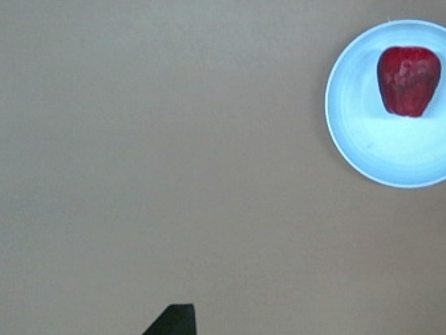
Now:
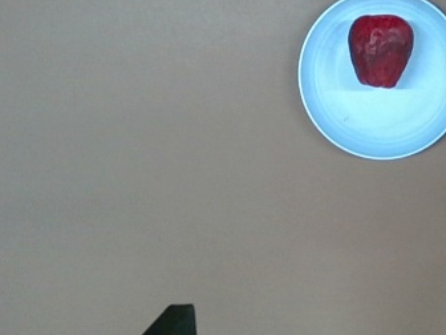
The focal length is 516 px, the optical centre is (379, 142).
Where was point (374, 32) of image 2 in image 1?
[404, 63]
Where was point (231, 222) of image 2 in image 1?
[251, 244]
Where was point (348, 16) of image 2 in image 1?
[376, 45]
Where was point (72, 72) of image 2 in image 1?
[99, 91]
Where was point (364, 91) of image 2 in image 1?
[389, 119]
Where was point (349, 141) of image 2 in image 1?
[372, 168]
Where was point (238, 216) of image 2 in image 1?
[258, 238]
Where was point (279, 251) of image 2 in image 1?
[297, 275]
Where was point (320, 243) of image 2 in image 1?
[339, 268]
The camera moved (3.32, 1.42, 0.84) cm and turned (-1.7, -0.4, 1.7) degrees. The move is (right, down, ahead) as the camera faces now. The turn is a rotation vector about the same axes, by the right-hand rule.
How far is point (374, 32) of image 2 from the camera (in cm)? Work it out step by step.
Same point in image 1: (404, 63)
Lens distortion: small
With the camera's turn undone = (404, 63) rotated by (1.7, 0.4, -1.7) degrees = (405, 46)
Parallax in x = 405 − 374 = 31 px
Pixels from centre = 405 − 379 = 26 px
Depth = (focal length × move right − pixels from centre × move ahead) ÷ parallax = (516 × 3.32 − 26 × 0.84) ÷ 31 = (1713.12 − 21.84) ÷ 31 = 1691.28 ÷ 31 = 54.6 cm
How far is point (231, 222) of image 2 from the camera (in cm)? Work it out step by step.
Same point in image 1: (251, 244)
Lens distortion: small
With the camera's turn undone = (251, 244) rotated by (1.7, 0.4, -1.7) degrees = (258, 232)
Parallax in x = 258 − 231 = 27 px
Pixels from centre = 258 − 379 = -121 px
Depth = (focal length × move right − pixels from centre × move ahead) ÷ parallax = (516 × 3.32 − (-121) × 0.84) ÷ 27 = (1713.12 − (-101.64)) ÷ 27 = 1814.76 ÷ 27 = 67.2 cm
